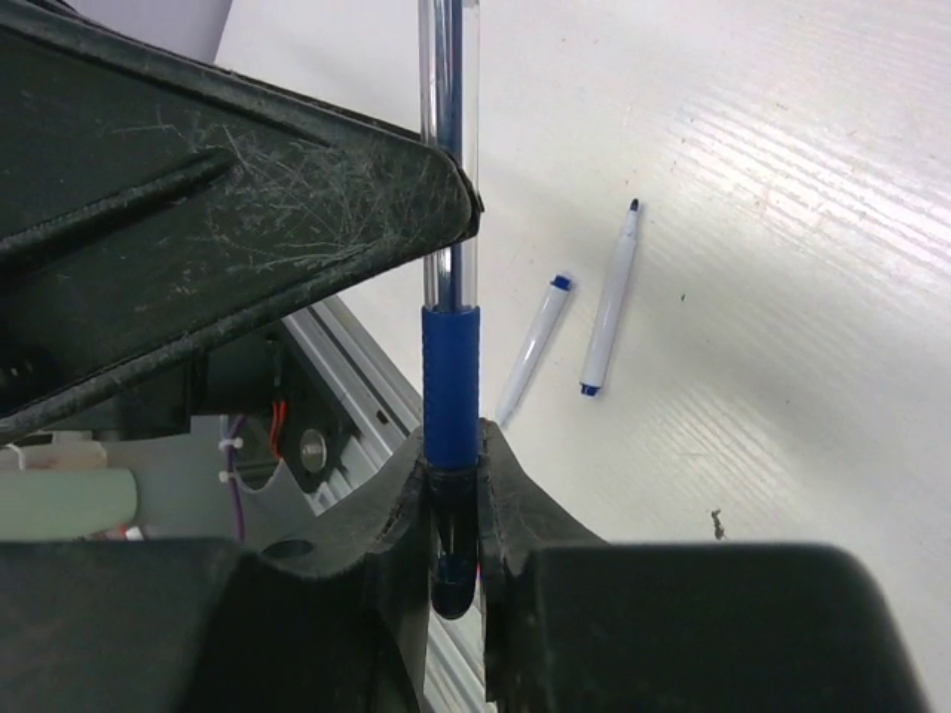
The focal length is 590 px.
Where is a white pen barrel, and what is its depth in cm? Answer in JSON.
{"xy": [618, 274], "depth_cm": 25.6}
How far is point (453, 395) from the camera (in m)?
0.104
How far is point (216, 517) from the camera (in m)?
0.504
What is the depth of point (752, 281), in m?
0.220
